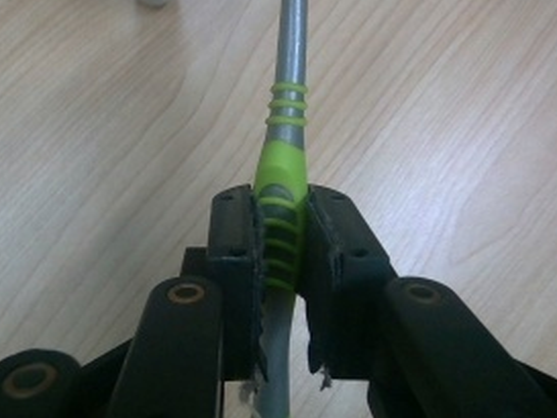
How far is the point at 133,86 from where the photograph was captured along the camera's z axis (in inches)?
6.72

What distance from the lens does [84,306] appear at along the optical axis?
0.160 metres

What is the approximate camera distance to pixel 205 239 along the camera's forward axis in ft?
0.556

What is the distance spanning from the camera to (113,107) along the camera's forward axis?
16.9cm

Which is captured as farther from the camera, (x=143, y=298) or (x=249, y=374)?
(x=143, y=298)

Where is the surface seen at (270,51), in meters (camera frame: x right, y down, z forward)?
(-0.004, -0.064, 0.181)

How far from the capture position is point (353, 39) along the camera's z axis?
18.7 centimetres

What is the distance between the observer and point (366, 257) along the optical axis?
0.079 meters

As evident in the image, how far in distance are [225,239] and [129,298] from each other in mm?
97

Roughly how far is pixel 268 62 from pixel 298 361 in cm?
11.9

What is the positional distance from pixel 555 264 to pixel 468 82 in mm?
82

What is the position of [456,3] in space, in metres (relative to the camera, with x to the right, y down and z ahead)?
(0.075, -0.088, 0.195)

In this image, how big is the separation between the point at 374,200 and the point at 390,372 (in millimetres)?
111

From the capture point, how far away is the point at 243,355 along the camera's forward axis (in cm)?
8.0

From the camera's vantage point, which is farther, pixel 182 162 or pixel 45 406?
pixel 182 162

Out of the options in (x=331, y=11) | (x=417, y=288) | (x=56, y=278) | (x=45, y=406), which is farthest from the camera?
(x=331, y=11)

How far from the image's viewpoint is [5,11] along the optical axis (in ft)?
0.542

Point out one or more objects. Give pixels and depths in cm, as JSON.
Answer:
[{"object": "toothbrush", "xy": [284, 182], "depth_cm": 10.0}]
